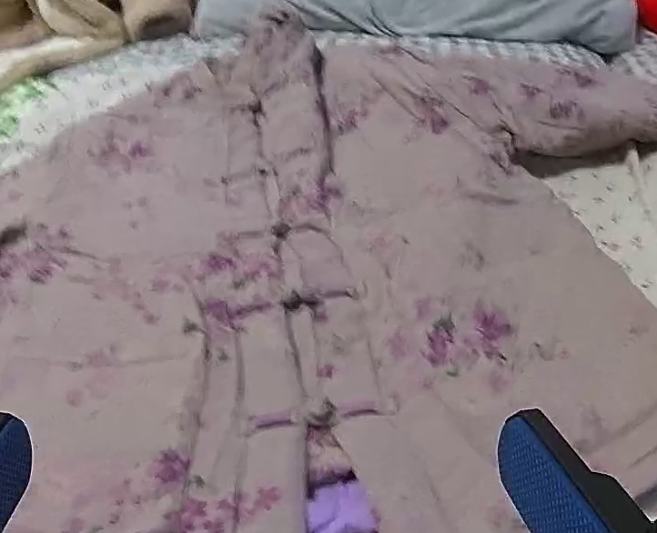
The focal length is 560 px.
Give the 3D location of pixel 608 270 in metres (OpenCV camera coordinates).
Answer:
(0.213, 0.005, 0.387)

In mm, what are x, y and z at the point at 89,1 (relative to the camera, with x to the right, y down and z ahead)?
(-429, -488, 874)

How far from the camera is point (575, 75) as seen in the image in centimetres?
62.1

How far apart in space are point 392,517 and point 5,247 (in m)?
0.43

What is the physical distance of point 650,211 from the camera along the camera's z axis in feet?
1.53

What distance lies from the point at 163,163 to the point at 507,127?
0.36m

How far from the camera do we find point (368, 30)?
81.9cm

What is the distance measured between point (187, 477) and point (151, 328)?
13.4 centimetres

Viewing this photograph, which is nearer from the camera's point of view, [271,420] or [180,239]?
[271,420]

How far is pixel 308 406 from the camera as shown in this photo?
348 mm

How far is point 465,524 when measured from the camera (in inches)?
10.98

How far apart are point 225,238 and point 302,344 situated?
139 mm

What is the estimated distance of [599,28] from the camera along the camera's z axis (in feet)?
2.56

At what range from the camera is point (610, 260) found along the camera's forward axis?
15.53 inches

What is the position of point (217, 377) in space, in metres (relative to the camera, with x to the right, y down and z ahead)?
(-0.073, 0.075, 0.366)

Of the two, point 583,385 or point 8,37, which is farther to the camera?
point 8,37

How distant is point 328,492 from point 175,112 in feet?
1.58

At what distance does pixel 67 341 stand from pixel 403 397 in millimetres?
254

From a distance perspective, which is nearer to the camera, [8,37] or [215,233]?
[215,233]

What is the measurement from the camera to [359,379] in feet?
1.16

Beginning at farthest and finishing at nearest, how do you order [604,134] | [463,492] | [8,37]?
[8,37] → [604,134] → [463,492]

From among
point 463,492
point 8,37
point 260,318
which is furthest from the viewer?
point 8,37

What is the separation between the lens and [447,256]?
0.41 metres
